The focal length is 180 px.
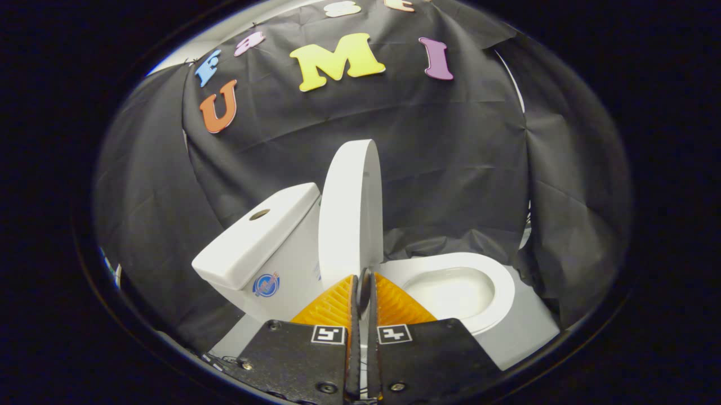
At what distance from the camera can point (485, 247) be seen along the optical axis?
943 mm

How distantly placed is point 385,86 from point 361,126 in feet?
0.844

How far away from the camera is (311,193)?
0.428 meters

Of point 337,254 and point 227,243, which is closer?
point 337,254

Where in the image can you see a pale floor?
(524,331)

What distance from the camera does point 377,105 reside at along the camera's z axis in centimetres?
70.5

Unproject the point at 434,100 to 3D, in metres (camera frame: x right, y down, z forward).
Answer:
(0.326, -0.569, 0.672)

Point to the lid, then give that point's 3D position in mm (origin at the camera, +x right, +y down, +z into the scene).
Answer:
(350, 211), at (-13, 6, 148)

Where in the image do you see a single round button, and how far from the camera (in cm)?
(259, 215), 31.4 cm

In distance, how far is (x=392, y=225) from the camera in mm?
1094

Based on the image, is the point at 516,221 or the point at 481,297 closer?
the point at 481,297

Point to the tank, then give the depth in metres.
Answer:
(261, 242), 0.218 metres

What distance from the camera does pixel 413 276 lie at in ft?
1.524

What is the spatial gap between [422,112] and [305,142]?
590 millimetres

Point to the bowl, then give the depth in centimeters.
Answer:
[451, 289], 45.2 centimeters

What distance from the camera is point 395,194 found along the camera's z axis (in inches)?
38.20

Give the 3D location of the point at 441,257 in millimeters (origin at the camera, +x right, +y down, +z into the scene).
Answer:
(223, 177, 482)

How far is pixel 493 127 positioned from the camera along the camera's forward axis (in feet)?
2.181

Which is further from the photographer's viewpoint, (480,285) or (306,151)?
(306,151)

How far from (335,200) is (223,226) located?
136.2 cm

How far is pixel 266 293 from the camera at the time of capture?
0.196 metres

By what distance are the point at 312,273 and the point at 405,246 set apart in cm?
91.7
